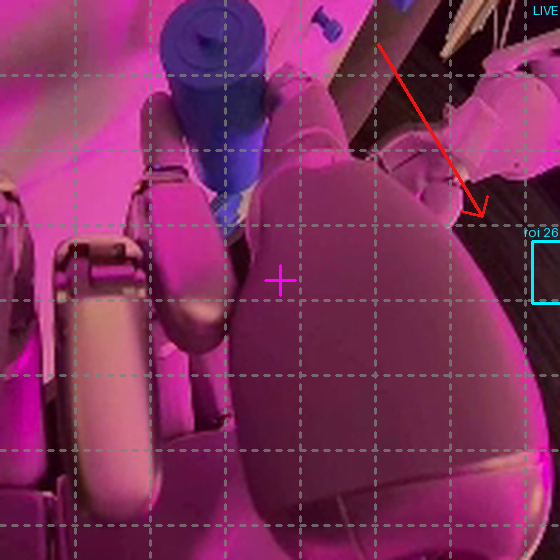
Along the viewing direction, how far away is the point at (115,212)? 8.4 inches
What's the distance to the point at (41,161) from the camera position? 5.3 inches
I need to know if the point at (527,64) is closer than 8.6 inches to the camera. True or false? false
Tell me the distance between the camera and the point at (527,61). 13.1 inches
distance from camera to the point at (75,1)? 3.8 inches
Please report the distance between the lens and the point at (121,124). 6.4 inches
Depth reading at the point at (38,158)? 5.2 inches
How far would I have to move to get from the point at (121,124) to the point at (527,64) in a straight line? 15.7 inches
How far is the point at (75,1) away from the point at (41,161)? 2.4 inches
